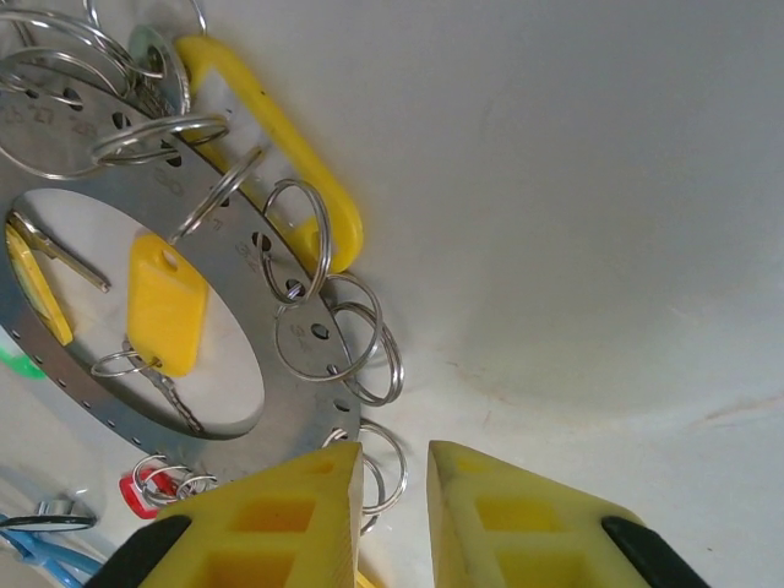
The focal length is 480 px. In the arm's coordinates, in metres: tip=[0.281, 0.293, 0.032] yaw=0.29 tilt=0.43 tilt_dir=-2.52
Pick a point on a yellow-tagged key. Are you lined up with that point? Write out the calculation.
Yellow-tagged key: pixel (167, 290)
Going straight down, the gripper lands at: (430, 399)
Error right in the picture ≈ -0.069 m
Error up in the picture ≈ 0.013 m
Picture right, in the arm's axes = (cos(yaw), sin(yaw)) = (cos(0.29), sin(0.29)) = (0.958, 0.286)
Picture up, in the arm's axes = (-sin(yaw), cos(yaw)) = (-0.286, 0.958)
Move = error right × picture right + error up × picture up = -0.069 × (0.958, 0.286) + 0.013 × (-0.286, 0.958) = (-0.070, -0.007) m
Target = tip + move = (0.281, 0.293) + (-0.070, -0.007) = (0.211, 0.286) m
Distance to move = √((-0.070)² + (-0.007)²) = 0.070 m
Lined up (within 0.02 m)? 0.070 ≥ 0.02, so no
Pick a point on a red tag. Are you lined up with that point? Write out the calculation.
Red tag: pixel (164, 484)
Going straight down, the gripper lands at: (430, 399)
Error right in the picture ≈ -0.110 m
Error up in the picture ≈ -0.096 m
Picture right, in the arm's axes = (cos(yaw), sin(yaw)) = (cos(0.29), sin(0.29)) = (0.958, 0.286)
Picture up, in the arm's axes = (-sin(yaw), cos(yaw)) = (-0.286, 0.958)
Move = error right × picture right + error up × picture up = -0.110 × (0.958, 0.286) + (-0.096) × (-0.286, 0.958) = (-0.078, -0.123) m
Target = tip + move = (0.281, 0.293) + (-0.078, -0.123) = (0.203, 0.170) m
Distance to move = √((-0.078)² + (-0.123)²) = 0.146 m
Lined up (within 0.02 m)? 0.146 ≥ 0.02, so no
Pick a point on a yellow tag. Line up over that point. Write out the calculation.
Yellow tag: pixel (42, 299)
Going straight down, the gripper lands at: (430, 399)
Error right in the picture ≈ -0.123 m
Error up in the picture ≈ -0.003 m
Picture right, in the arm's axes = (cos(yaw), sin(yaw)) = (cos(0.29), sin(0.29)) = (0.958, 0.286)
Picture up, in the arm's axes = (-sin(yaw), cos(yaw)) = (-0.286, 0.958)
Move = error right × picture right + error up × picture up = -0.123 × (0.958, 0.286) + (-0.003) × (-0.286, 0.958) = (-0.117, -0.038) m
Target = tip + move = (0.281, 0.293) + (-0.117, -0.038) = (0.164, 0.255) m
Distance to move = √((-0.117)² + (-0.038)²) = 0.123 m
Already lined up (within 0.02 m)? 0.123 ≥ 0.02, so no
